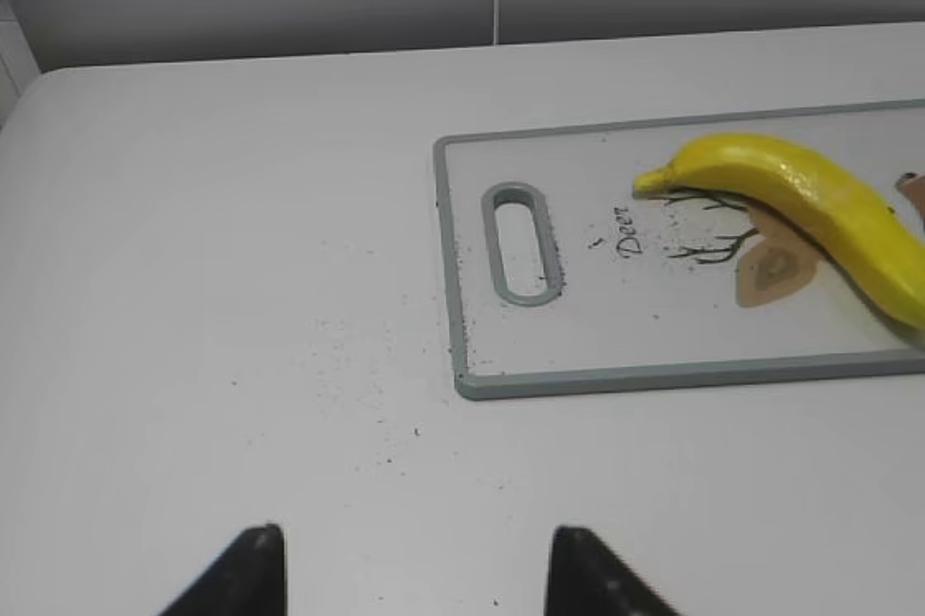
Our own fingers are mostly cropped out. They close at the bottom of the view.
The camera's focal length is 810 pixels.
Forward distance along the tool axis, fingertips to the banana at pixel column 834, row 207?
355 mm.
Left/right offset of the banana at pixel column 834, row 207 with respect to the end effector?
For the banana at pixel column 834, row 207: 235 mm to the right.
